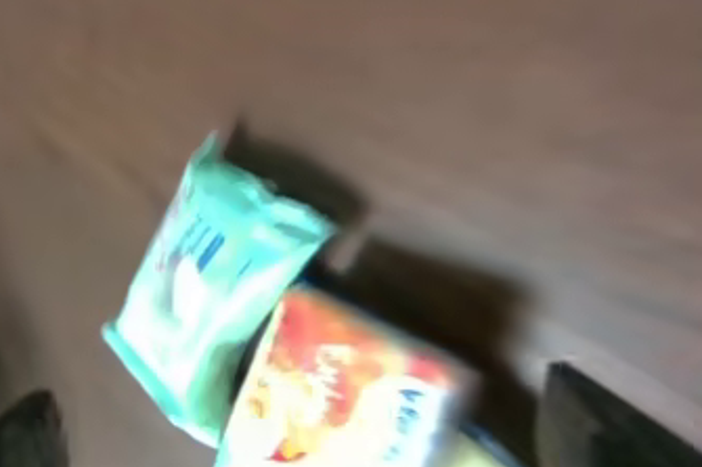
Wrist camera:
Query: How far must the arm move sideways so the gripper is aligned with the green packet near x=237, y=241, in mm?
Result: left 19 millimeters
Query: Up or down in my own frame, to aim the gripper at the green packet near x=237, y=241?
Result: down
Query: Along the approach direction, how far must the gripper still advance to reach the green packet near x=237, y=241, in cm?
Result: 16.1 centimeters
